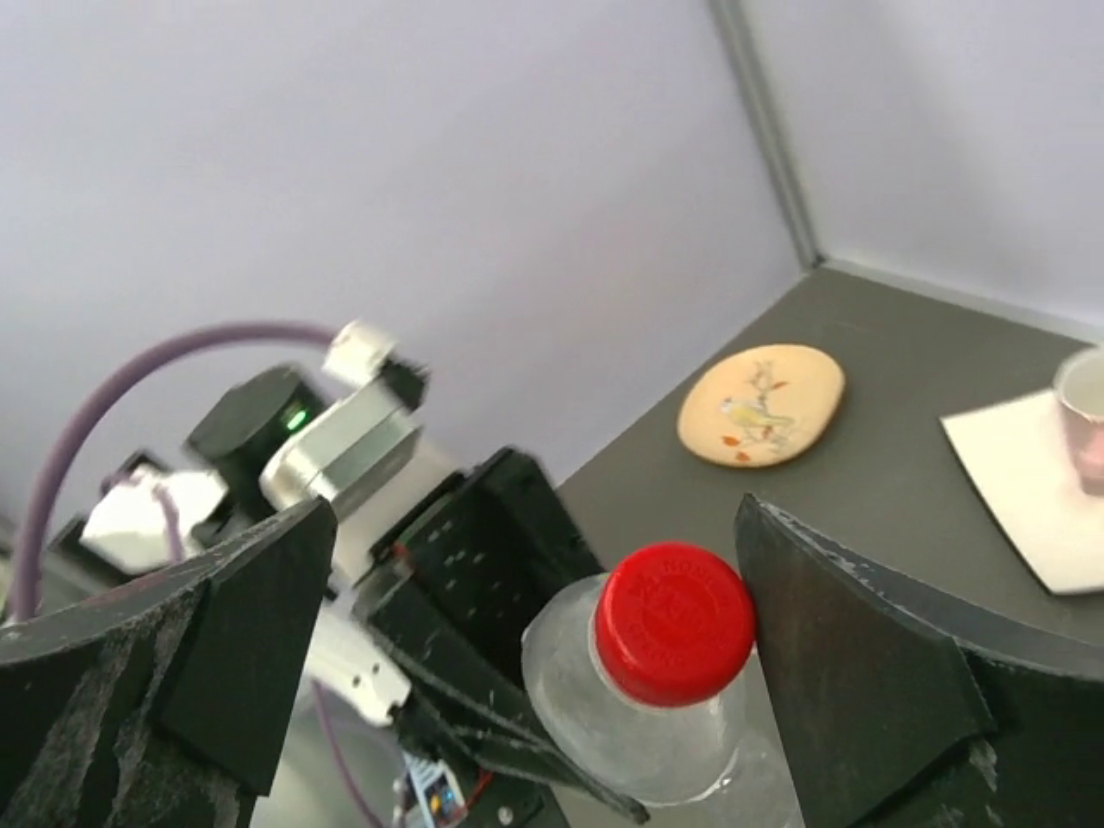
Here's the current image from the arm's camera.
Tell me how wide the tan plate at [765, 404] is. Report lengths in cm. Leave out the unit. 19.3
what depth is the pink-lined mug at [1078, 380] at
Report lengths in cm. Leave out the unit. 54.5
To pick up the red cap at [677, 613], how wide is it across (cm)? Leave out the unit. 3.1
